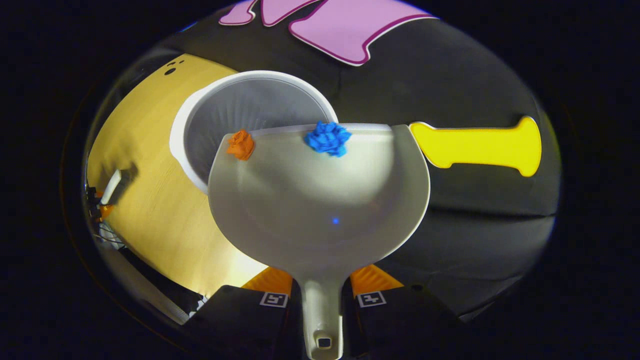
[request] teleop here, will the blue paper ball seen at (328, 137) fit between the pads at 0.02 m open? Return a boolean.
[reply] False
